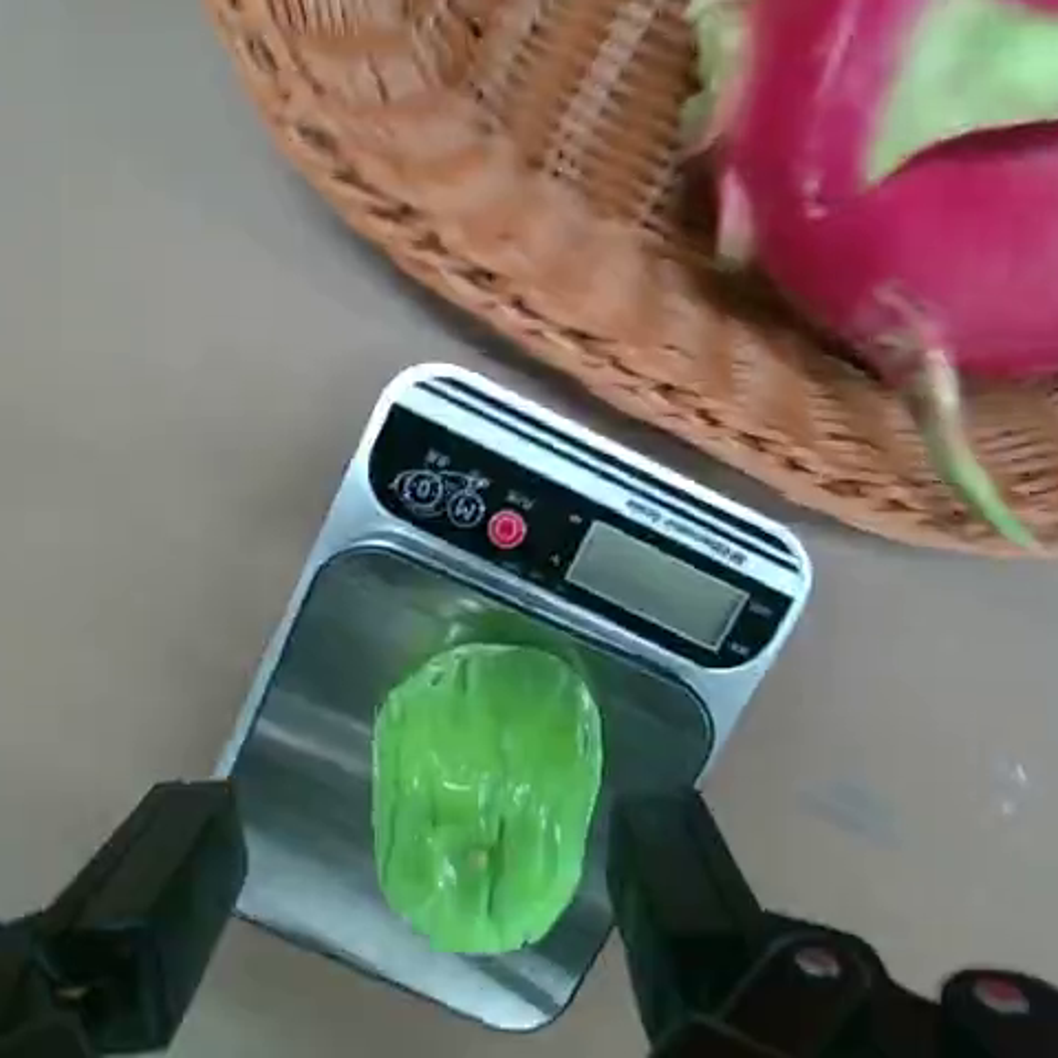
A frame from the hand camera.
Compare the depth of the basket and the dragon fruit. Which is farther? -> The basket.
